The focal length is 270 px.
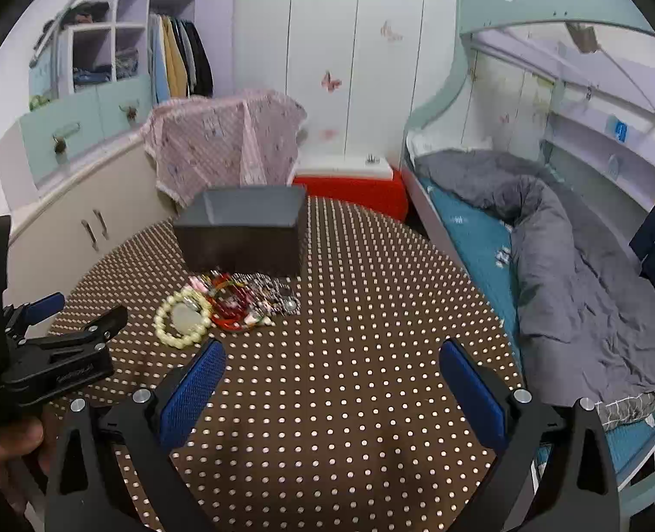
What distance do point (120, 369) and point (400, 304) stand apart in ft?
0.965

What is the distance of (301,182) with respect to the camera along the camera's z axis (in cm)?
143.4

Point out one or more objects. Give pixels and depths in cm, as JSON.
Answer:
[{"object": "round tabletop", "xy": [375, 330], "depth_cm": 23.9}, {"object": "gray box", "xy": [241, 239], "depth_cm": 25.9}]

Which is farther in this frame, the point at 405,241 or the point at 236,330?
the point at 405,241

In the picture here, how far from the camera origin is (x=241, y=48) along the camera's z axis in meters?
1.157

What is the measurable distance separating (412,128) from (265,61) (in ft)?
3.331

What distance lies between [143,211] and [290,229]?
3.276 ft

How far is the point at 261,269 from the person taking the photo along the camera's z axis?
284 millimetres

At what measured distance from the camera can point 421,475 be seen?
135 mm

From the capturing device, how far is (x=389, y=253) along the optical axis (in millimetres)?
326

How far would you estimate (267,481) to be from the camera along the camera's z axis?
0.133 meters

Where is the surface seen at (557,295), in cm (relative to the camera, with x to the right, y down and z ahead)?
(55.4, 7.3, 46.0)

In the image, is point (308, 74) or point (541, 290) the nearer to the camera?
point (541, 290)

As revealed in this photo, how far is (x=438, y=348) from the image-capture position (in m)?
0.223

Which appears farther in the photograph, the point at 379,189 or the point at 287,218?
the point at 379,189

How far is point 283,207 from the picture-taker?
27.8 cm

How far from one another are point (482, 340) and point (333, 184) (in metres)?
1.316

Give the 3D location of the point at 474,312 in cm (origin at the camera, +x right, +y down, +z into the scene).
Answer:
(16.1, 5.1, 25.6)
